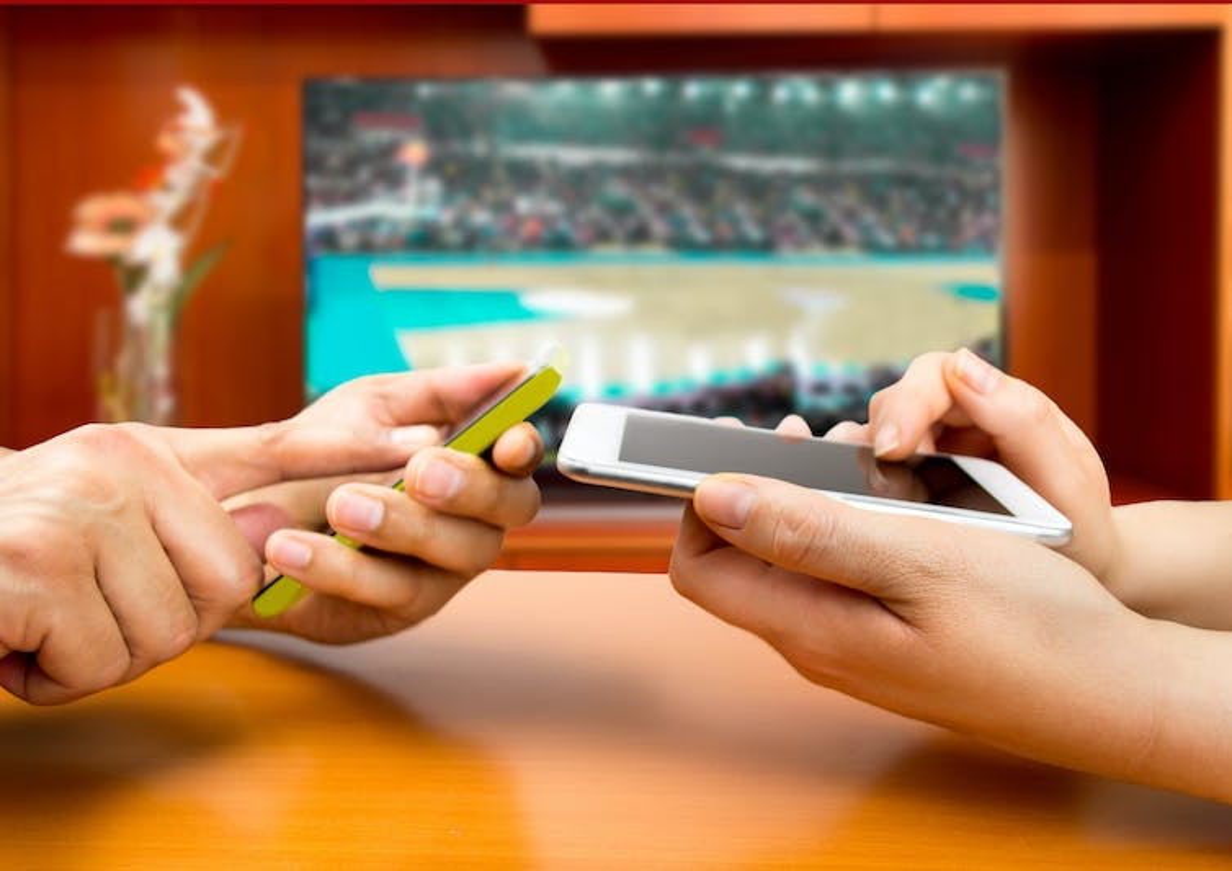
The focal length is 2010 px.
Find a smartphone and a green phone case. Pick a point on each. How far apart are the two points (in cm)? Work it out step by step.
Smartphone: pixel (798, 463), depth ~ 58.9 cm
Green phone case: pixel (464, 443), depth ~ 57.2 cm
Offset across the image ~ 9.7 cm
Depth offset = 58.9 - 57.2 = 1.7 cm
Total distance = sqrt(offset across the image**2 + depth offset**2) = sqrt(9.7**2 + 1.7**2) = 9.8 cm
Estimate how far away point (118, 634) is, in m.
0.544
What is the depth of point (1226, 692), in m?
0.521
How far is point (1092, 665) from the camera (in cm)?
51.8
